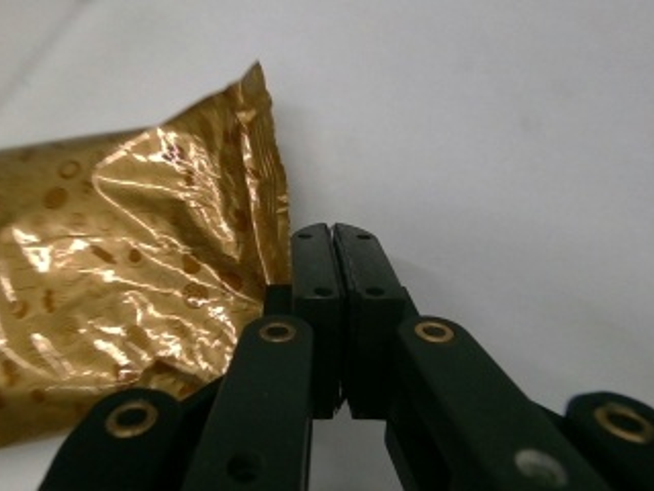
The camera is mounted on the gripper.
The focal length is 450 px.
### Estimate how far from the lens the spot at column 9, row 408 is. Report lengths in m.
0.096 m.

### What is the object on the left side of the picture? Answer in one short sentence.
It is a shiny gold packet with a crimped end.

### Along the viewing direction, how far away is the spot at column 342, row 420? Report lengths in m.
0.109 m.

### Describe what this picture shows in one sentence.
A black robot gripper is next to a shiny gold packet on a plain white surface.

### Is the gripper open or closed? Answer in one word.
Closed

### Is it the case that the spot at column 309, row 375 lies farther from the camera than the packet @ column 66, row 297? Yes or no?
No.

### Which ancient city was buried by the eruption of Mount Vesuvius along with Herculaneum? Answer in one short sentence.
The city of Pompeii was buried by the eruption in AD 79.

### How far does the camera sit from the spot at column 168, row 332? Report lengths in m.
0.102 m.

